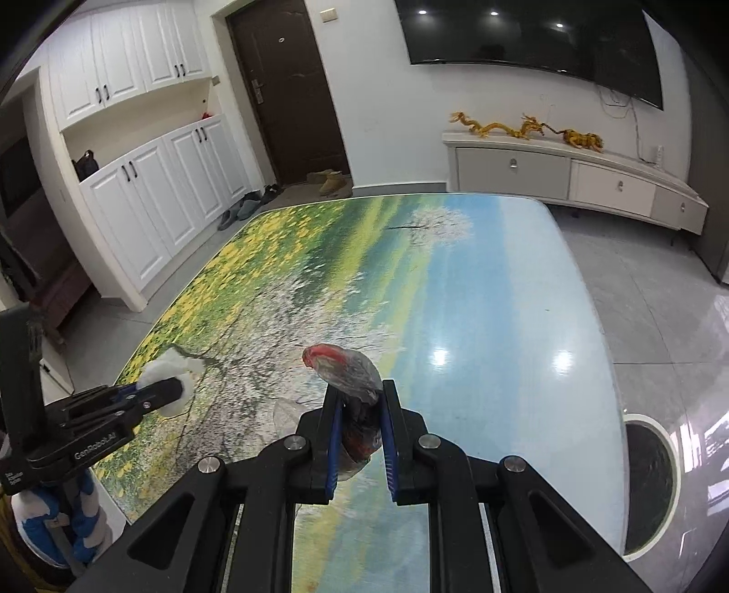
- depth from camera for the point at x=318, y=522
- 14.6 cm
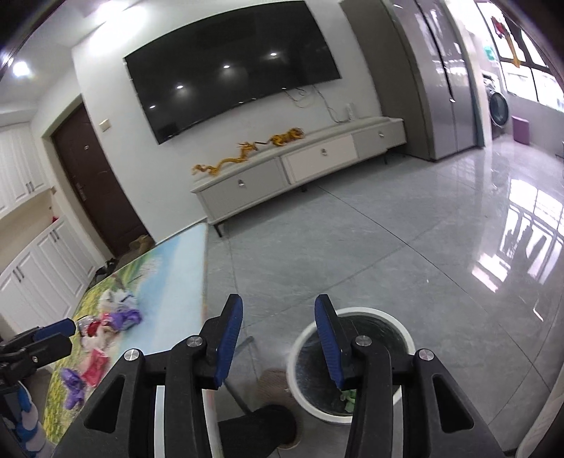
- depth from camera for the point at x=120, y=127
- 117.2 cm
